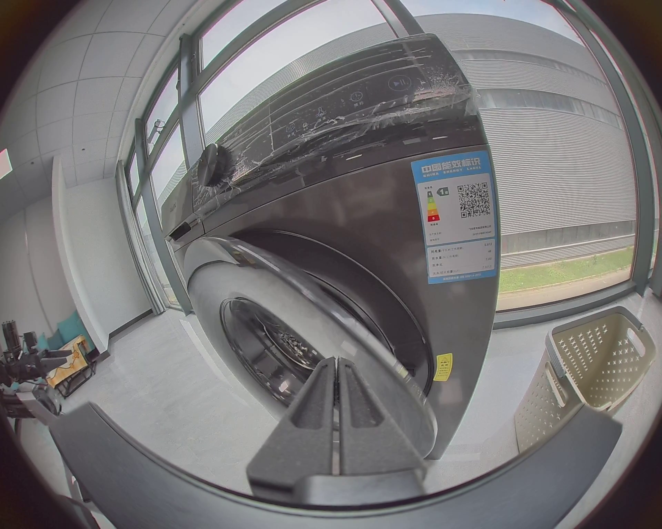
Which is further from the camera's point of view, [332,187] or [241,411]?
[241,411]

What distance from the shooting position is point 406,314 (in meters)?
0.178

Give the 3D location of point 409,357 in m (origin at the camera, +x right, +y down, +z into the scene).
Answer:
(0.099, 0.118, 0.200)

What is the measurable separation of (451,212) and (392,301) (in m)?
0.102

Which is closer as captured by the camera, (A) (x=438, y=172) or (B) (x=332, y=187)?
(A) (x=438, y=172)

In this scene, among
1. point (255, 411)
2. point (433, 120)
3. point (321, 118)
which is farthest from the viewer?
point (255, 411)

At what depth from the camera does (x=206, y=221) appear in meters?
0.243

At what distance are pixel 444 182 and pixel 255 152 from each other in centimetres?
18.7

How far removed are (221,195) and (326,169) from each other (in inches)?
5.93

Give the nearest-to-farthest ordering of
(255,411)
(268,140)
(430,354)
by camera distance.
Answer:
1. (268,140)
2. (430,354)
3. (255,411)

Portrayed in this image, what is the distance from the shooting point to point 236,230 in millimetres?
225

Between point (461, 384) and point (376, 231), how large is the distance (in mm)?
231

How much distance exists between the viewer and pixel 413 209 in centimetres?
13.8

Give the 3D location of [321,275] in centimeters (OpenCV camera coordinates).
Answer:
(-1.2, 1.2, 20.2)

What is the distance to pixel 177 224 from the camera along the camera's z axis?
0.280 metres

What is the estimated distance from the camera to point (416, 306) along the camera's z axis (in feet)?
0.553

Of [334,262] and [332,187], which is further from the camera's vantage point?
[334,262]

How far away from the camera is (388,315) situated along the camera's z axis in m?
0.189

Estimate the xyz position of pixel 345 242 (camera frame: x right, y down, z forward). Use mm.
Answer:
(14, -21, 173)

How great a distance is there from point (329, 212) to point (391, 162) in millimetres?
71

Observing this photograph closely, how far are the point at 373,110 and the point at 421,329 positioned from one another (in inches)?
8.37

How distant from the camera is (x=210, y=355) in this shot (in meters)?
1.065

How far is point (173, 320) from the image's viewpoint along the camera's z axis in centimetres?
193.1
